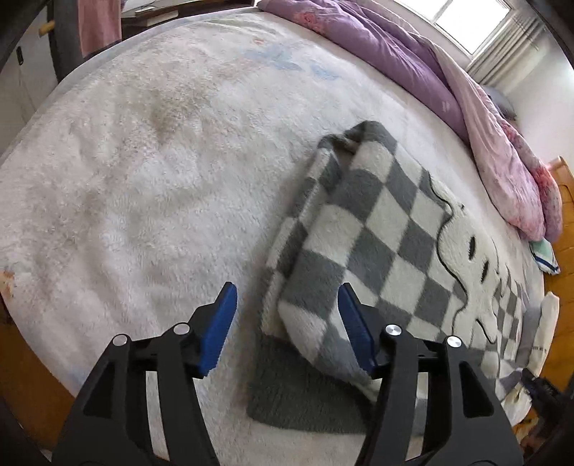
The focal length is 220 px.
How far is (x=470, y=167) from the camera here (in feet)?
1.370

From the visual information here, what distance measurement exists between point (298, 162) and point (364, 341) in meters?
0.177

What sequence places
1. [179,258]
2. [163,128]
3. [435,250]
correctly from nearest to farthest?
[179,258] → [163,128] → [435,250]

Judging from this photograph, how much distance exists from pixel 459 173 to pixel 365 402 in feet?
1.535

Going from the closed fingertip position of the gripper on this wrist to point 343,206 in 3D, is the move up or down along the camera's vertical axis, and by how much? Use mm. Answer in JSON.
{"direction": "up", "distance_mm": 55}

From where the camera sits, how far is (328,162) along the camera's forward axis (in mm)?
202

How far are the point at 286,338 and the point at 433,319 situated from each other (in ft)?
0.528

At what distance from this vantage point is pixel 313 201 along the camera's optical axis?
0.182 meters

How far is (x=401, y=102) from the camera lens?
37.7 centimetres

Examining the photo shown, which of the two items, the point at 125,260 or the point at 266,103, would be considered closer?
the point at 125,260

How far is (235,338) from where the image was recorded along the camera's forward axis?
0.465ft

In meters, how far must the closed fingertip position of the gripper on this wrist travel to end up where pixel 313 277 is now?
0.022

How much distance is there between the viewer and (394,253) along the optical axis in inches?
7.30

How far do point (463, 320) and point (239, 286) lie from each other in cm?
28.1

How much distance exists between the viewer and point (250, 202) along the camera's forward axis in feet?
0.592

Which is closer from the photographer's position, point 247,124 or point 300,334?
point 300,334

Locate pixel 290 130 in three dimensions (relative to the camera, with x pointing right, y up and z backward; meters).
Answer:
(0.003, 0.110, -0.224)

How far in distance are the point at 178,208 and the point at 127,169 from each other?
0.226 feet

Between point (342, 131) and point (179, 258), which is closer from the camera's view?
point (179, 258)

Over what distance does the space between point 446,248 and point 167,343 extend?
0.291 m

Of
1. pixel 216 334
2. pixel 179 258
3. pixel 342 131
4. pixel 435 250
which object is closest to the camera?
pixel 216 334

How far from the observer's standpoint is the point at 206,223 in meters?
0.163

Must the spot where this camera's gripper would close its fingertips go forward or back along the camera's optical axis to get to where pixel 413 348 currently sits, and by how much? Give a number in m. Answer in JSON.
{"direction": "back", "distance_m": 0.071}

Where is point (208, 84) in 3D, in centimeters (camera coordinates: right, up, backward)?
(-9.6, 17.8, -21.2)

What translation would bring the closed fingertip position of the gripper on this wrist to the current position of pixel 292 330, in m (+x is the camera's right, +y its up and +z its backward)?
(0.004, -0.029, 0.000)

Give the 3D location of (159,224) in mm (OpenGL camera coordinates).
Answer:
(-99, 5, -151)

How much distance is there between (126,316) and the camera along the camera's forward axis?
0.118 metres
